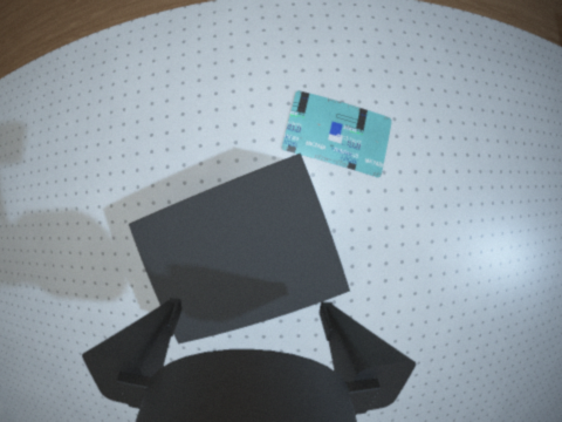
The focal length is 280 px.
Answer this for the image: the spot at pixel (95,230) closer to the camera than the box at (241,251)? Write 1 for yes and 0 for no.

0

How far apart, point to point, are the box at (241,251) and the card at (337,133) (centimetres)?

About 12.3 centimetres

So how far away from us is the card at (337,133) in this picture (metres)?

About 0.223 metres

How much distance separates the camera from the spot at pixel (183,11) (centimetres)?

About 22.0 centimetres

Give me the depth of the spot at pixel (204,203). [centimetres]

About 18.4 centimetres

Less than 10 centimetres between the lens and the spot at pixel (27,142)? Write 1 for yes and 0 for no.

0

